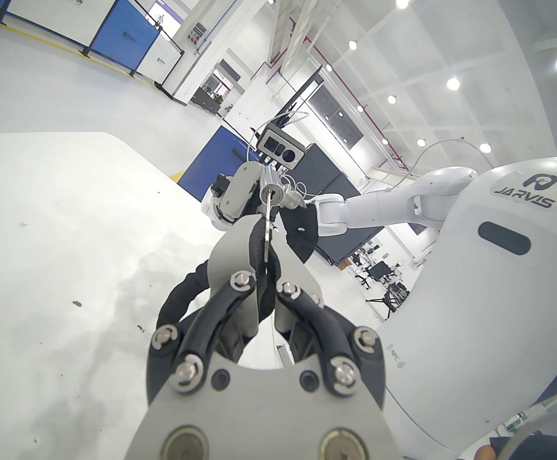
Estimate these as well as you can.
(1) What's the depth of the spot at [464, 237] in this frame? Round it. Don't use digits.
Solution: one foot
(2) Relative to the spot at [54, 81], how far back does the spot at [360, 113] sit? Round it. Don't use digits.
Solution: fourteen feet
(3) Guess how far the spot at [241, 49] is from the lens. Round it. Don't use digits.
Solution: eighteen feet
